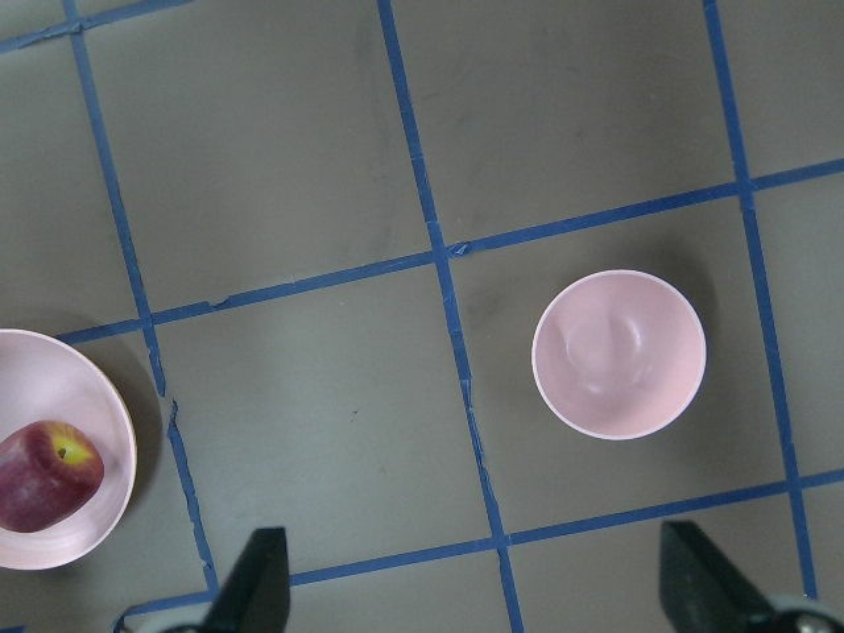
(1) To get the bowl @ (620, 342) more centred, should the arm rotate the camera a bit right?
A) yes
B) no
Solution: A)
(2) Suppose a half-photo thumbnail must include the apple. Which half, left or right, should it show?
A) left
B) right
Solution: A)
(3) Which vertical line of a 3x3 composition grid lies closer to the apple: left or right?
A) right
B) left
Solution: B)
(4) Of right or left, which half of the picture lacks the bowl @ (620, 342)?
A) left
B) right
Solution: A)
